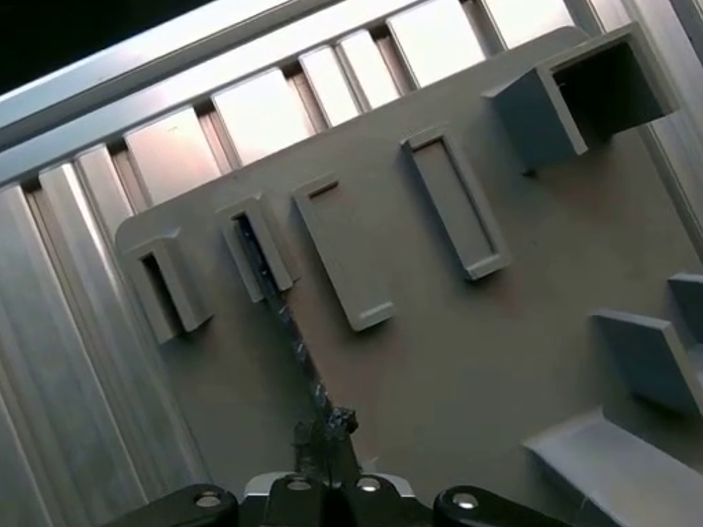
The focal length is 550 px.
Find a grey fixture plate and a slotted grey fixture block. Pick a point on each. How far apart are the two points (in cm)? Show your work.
Grey fixture plate: pixel (480, 362), depth ≈ 21.1 cm
Slotted grey fixture block: pixel (603, 87), depth ≈ 19.9 cm
Offset in the image plane ≈ 11.2 cm
Depth offset = 21.1 - 19.9 = 1.2 cm
Total distance = sqrt(offset in the image plane^2 + depth offset^2) = sqrt(11.2^2 + 1.2^2) = 11.3 cm
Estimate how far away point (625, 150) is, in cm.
21.4
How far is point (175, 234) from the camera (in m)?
0.22
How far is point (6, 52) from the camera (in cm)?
104.7
